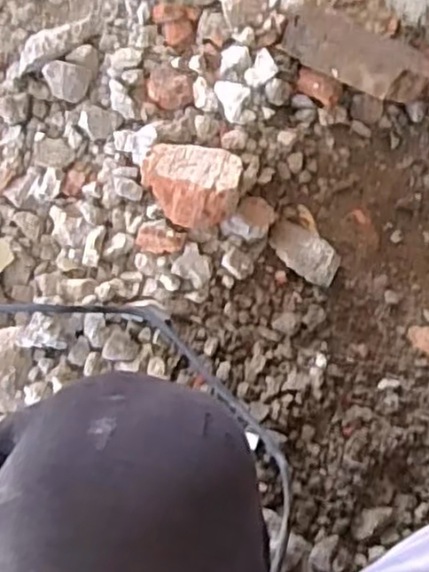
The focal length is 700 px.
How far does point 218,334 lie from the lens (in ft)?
2.114

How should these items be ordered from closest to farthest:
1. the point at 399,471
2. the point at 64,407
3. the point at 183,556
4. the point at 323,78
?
1. the point at 183,556
2. the point at 64,407
3. the point at 399,471
4. the point at 323,78

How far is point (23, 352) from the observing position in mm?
642

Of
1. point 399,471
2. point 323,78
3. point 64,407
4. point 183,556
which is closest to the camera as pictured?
point 183,556

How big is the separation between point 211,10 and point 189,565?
2.055 feet

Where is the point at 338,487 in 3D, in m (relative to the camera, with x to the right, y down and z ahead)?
(0.101, 0.162, 0.614)

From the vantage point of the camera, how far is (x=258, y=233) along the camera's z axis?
0.671 meters

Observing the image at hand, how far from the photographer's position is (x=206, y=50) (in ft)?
2.427

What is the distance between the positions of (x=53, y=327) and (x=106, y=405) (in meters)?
0.336

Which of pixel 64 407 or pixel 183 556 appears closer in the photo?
pixel 183 556

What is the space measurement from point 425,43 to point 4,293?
1.661 feet

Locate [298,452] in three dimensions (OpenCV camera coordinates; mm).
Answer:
(70, 136, 618)

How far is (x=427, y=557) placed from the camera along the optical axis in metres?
0.321

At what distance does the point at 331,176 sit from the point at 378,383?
21.8 centimetres

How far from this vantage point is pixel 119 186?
69.0 cm

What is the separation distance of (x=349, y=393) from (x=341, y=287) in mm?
111

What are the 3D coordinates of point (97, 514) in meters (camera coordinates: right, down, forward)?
(-0.043, 0.083, 0.275)

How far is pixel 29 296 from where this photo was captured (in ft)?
2.233

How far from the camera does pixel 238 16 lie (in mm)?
743

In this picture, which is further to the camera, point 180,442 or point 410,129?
point 410,129

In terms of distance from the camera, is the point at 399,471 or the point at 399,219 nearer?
the point at 399,471

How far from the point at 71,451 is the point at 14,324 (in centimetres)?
40.4

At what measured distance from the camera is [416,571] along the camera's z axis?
320 mm
